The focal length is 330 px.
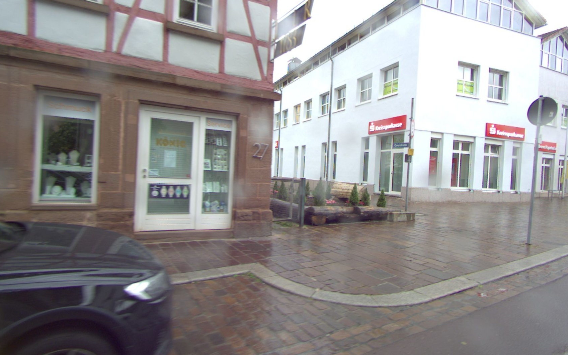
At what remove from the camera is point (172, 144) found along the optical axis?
617 cm

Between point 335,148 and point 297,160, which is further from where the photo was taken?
point 297,160

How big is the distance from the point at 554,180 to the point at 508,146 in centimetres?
999

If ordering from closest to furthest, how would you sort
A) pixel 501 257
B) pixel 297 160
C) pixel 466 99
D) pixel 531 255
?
pixel 531 255 < pixel 466 99 < pixel 501 257 < pixel 297 160

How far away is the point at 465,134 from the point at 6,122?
59.6 feet

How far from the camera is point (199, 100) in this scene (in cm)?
604

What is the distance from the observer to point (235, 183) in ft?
21.1

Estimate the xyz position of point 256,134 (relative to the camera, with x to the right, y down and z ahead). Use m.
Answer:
(-0.56, -0.82, 6.60)

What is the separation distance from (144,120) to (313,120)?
2005 centimetres

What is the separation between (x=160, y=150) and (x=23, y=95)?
2155mm

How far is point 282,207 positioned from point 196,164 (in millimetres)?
3370

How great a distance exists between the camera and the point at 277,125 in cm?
3171

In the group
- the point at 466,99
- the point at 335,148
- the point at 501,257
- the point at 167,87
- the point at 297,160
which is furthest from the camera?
the point at 297,160

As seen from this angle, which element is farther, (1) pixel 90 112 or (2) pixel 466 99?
(2) pixel 466 99

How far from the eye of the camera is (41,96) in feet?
16.5

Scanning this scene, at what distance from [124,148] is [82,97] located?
1.01 metres

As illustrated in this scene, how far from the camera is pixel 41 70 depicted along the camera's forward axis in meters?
4.87

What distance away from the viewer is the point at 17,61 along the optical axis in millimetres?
4716

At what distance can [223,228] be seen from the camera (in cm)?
644

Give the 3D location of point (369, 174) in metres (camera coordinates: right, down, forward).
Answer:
(4.72, -0.14, 18.48)

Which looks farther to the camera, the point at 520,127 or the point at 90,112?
the point at 520,127

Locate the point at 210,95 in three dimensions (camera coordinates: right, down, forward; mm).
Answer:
(-1385, -1478, 6129)

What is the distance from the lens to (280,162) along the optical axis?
31.2 metres
